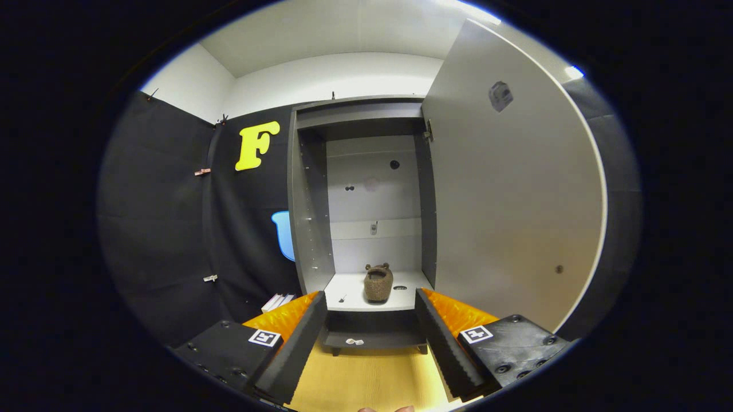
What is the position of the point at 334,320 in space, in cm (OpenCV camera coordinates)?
(-14.6, 48.3, 61.4)

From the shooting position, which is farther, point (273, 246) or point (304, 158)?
point (273, 246)

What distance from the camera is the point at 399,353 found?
498 millimetres

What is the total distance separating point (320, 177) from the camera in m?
0.635

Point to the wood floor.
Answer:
(366, 377)

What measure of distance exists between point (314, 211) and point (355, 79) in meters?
1.031

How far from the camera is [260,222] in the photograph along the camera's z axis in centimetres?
82.0

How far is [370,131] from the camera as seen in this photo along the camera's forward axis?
0.584 metres

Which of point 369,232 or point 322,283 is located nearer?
point 322,283

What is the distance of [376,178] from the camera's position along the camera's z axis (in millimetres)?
701

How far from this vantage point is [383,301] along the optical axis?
0.458 m

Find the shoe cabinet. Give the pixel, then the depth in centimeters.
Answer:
(309, 229), 49.9 centimeters

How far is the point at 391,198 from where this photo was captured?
70.0 centimetres

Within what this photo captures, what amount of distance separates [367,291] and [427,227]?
0.954 ft

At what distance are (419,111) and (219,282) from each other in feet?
4.318

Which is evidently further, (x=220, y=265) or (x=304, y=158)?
(x=220, y=265)

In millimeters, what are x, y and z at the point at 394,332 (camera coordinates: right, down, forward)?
(79, 470, 523)

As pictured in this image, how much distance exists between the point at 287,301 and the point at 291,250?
0.299 metres

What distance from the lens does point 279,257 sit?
32.70 inches
